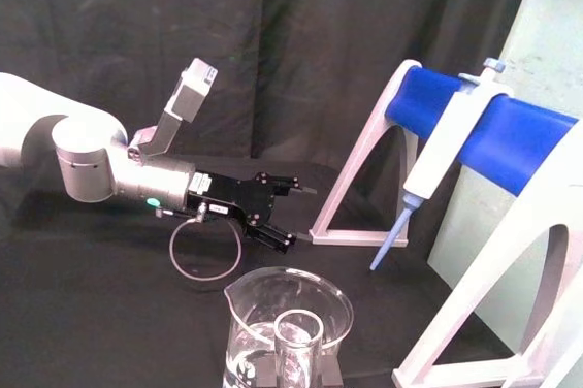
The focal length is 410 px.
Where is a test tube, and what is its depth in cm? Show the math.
Location: (298, 326)
Edge pixels: (277, 380), (319, 380)
Apparent size = 319 - 277 = 42 px
Physical size ≈ 1.5 cm
Depth = focal length · physical size / apparent size = 410 · 1.5 / 42 = 14.6 cm
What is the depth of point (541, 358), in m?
0.32
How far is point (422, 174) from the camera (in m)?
0.41
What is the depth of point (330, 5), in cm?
78.7
